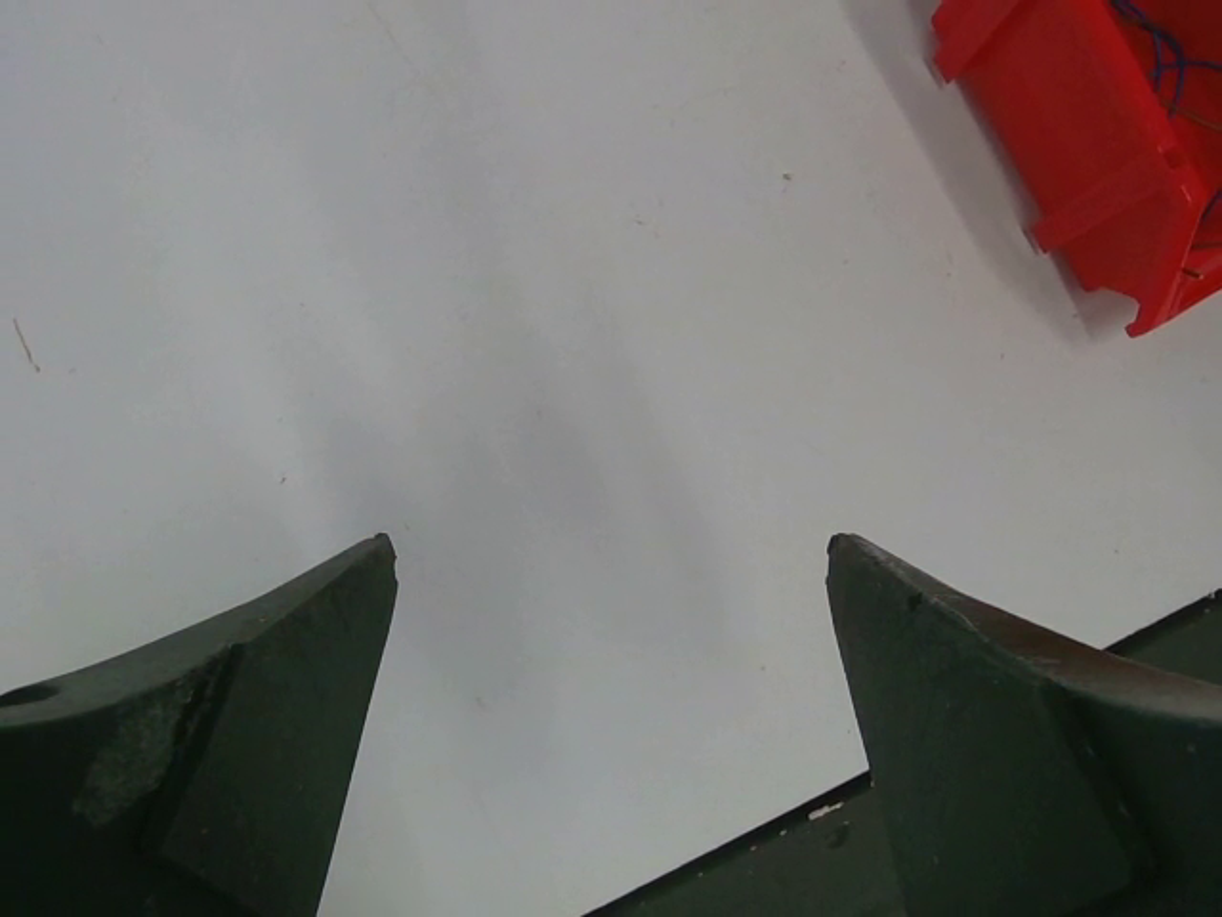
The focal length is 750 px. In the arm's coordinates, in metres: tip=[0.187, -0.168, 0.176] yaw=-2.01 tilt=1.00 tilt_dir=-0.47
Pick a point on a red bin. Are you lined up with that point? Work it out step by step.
Red bin: at (1117, 157)
Going straight down, the gripper lands at: (596, 553)
Gap right in the image ≈ 0.197 m
Gap up in the image ≈ 0.148 m
Image right, in the arm's axes = (cos(yaw), sin(yaw)) = (cos(-2.01), sin(-2.01)) = (-0.425, -0.905)
Image up, in the arm's axes = (-sin(yaw), cos(yaw)) = (0.905, -0.425)
Move = gap right × image right + gap up × image up = 0.197 × (-0.425, -0.905) + 0.148 × (0.905, -0.425) = (0.050, -0.241) m
New position = tip + move = (0.187, -0.168) + (0.050, -0.241) = (0.237, -0.409) m
Length of the move = √(0.050² + (-0.241)²) = 0.246 m
Lined up (within 0.02 m)? 0.246 ≥ 0.02, so no
